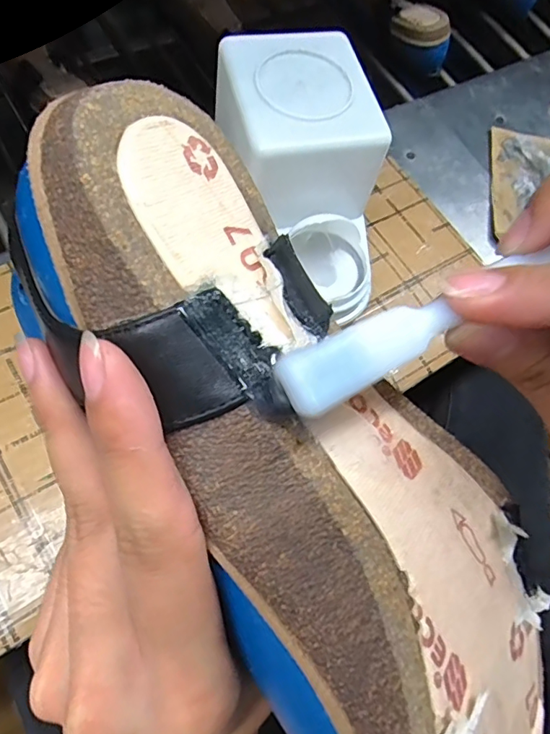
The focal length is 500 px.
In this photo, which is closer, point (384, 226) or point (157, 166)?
point (157, 166)

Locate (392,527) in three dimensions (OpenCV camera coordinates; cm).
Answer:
(2.7, 3.7, 11.7)

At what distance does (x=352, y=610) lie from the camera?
105 millimetres

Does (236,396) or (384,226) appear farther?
(384,226)

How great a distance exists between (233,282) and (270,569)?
6.6cm

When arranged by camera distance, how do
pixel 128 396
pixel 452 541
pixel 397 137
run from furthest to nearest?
pixel 397 137
pixel 452 541
pixel 128 396

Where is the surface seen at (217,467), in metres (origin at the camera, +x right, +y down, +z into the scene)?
(-0.013, 0.023, 0.113)

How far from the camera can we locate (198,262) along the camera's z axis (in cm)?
11.5

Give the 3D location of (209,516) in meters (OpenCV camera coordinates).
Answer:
(-0.015, 0.034, 0.113)

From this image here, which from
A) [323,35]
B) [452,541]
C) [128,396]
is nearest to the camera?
[128,396]

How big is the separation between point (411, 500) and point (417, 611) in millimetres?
25

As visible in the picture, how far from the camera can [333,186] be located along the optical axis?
357 millimetres

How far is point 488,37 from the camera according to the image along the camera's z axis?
66.7 cm

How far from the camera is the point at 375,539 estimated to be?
0.372 ft

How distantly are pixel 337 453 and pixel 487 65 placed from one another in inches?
26.44

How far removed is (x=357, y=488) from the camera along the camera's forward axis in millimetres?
118

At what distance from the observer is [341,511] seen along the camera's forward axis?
0.369 ft

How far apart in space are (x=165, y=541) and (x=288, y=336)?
0.055 metres

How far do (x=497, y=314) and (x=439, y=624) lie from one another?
0.232ft

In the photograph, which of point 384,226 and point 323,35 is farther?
point 384,226

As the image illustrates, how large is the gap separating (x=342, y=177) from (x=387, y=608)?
0.308 metres

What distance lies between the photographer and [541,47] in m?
0.660

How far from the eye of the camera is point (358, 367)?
0.103 meters
